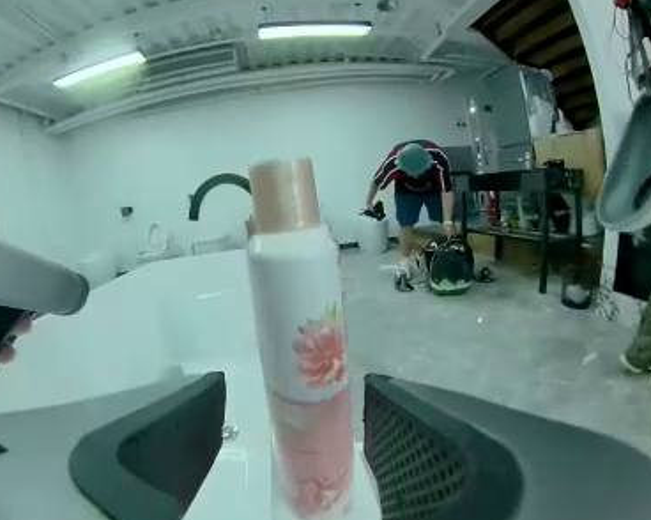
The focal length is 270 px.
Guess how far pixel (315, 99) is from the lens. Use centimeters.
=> 351.7cm.
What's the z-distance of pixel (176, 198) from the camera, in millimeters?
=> 3401mm.
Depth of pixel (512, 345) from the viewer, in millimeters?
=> 1239mm.
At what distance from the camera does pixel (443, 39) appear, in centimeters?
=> 263.3cm.
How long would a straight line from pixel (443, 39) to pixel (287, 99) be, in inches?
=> 89.0in.
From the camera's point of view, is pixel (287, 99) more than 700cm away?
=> No.
